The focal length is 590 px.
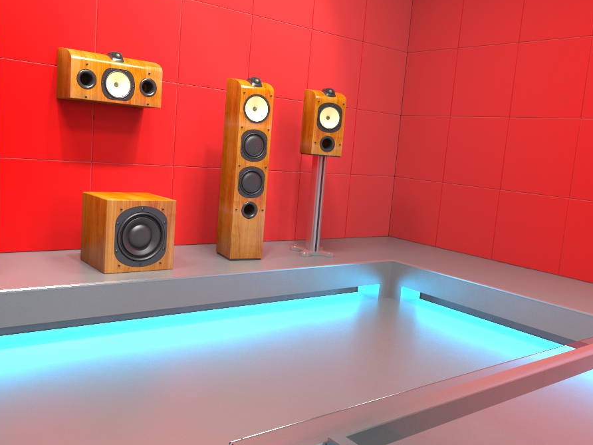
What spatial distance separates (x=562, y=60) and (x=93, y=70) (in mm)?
2832

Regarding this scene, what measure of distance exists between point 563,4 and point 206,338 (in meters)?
3.02

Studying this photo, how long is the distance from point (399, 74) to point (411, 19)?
44 centimetres

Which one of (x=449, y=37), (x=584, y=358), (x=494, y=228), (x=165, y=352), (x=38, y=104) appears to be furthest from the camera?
(x=449, y=37)

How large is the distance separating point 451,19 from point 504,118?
908mm

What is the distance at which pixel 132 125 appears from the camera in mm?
3451

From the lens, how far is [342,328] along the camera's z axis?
123 inches

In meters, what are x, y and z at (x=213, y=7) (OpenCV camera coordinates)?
(-0.51, -1.32, 3.65)

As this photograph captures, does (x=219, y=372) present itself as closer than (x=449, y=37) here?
Yes

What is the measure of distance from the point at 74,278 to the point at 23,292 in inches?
11.2

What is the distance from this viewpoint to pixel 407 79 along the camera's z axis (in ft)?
15.6

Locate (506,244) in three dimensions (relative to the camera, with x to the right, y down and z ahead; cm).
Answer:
(146, 15, 407)

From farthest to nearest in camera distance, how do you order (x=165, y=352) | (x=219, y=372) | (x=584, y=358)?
(x=165, y=352) > (x=219, y=372) > (x=584, y=358)

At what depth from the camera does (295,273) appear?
11.0 ft

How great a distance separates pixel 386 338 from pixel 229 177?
127cm

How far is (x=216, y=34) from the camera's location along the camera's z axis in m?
3.69

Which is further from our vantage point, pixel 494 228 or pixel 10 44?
pixel 494 228

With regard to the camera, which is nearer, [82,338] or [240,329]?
[82,338]

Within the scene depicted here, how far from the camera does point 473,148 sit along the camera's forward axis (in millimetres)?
4270

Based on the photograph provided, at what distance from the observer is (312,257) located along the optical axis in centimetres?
373

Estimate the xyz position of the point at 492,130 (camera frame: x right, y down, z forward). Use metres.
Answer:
(1.38, -0.65, 4.15)

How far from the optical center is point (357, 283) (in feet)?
12.0

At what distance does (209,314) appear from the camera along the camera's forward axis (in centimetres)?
318
